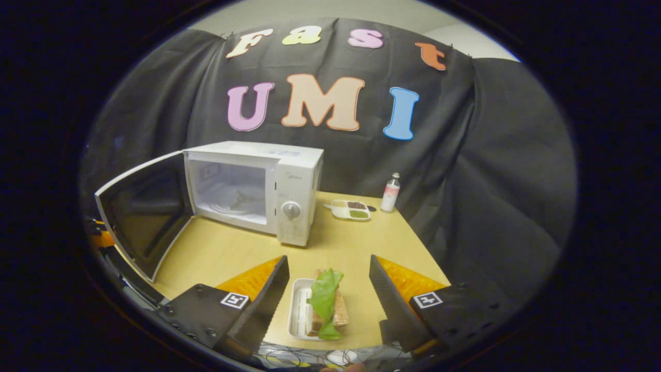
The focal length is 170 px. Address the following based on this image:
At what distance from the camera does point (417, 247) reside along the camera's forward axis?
495 millimetres

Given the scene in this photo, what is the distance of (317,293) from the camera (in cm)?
19.8

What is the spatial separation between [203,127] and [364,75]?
95.6cm

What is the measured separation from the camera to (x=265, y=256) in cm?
38.5

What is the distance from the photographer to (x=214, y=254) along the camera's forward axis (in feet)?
1.075

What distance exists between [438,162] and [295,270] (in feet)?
2.957

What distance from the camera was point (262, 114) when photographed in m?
0.689

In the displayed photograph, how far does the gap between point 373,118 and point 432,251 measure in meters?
1.001

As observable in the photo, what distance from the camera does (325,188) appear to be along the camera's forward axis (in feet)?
2.799

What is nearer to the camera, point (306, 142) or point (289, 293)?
point (289, 293)

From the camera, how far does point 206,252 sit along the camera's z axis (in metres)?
0.324

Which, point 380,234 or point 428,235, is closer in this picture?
point 380,234

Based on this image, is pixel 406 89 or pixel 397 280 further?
pixel 406 89

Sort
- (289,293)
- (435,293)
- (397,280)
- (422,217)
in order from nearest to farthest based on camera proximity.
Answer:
(435,293) → (397,280) → (289,293) → (422,217)

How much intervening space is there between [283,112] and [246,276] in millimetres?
792

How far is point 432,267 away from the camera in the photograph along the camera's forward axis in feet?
1.285

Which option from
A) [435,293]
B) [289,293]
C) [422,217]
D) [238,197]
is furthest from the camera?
[422,217]

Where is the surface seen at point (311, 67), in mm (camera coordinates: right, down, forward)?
(-101, -681, 597)

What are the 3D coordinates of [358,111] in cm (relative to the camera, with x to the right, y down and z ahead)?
(12.7, -41.9, 69.9)

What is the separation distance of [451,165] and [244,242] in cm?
108.1

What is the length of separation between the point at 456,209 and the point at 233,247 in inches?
41.34

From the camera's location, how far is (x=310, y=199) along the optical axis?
387 millimetres

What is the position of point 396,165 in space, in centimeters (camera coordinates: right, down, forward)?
(33.4, -13.8, 79.4)
